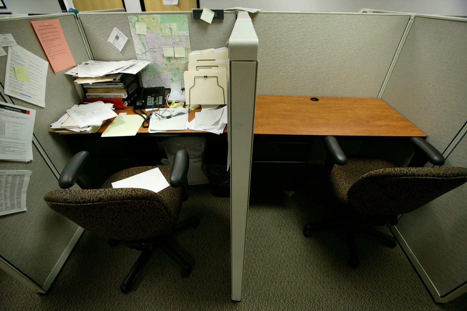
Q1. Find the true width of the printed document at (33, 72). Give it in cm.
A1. 20.5

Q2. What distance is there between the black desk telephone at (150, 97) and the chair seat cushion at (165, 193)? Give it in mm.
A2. 630

